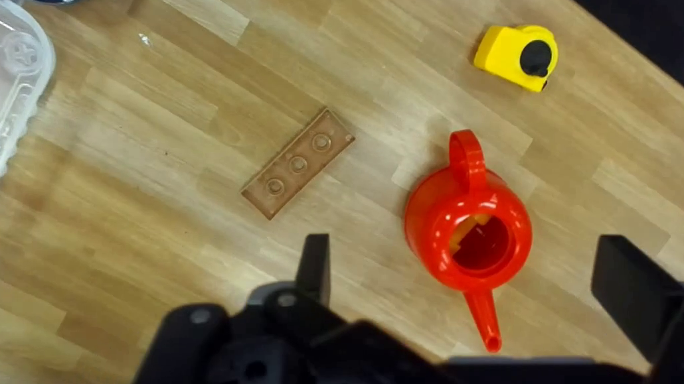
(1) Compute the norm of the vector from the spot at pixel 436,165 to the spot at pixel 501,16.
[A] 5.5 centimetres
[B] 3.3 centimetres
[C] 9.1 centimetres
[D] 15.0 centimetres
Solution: D
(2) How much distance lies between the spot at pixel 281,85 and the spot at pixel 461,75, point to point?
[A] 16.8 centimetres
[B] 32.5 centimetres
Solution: A
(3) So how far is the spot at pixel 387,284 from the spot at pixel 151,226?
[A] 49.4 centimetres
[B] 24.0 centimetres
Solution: B
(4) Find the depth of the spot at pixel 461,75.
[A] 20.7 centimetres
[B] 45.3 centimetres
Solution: B
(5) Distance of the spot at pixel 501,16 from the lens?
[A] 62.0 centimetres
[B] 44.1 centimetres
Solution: B
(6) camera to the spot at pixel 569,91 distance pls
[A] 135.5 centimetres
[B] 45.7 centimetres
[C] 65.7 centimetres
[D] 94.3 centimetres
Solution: B
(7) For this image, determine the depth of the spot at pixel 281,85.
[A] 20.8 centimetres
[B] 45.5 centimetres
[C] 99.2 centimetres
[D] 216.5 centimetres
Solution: B
